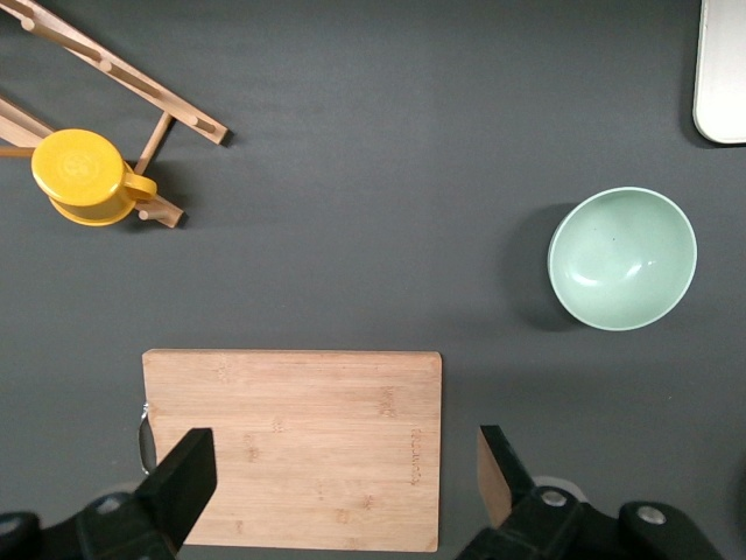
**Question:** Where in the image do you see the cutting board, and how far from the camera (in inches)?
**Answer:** (291, 443), 20.0 inches

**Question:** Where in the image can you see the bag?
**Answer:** I'd need a view that shows the bag, and this one doesn't.

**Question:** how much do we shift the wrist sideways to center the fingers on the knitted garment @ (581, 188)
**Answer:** The camera can't see the knitted garment from here.

